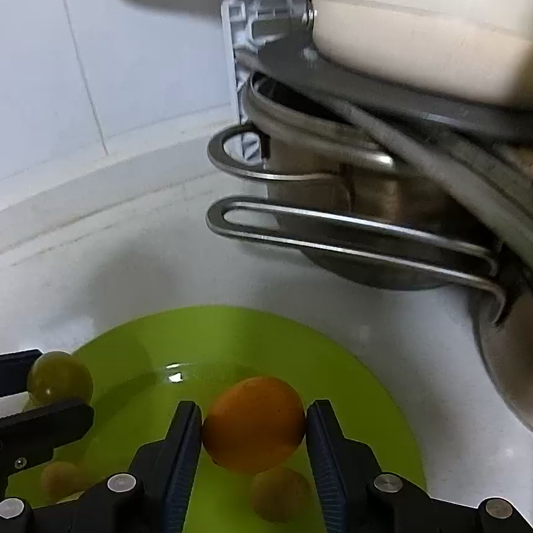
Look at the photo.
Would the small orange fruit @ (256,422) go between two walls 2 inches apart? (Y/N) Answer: Y
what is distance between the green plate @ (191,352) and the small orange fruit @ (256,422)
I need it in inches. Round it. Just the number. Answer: 4
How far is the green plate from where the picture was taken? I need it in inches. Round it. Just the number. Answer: 9
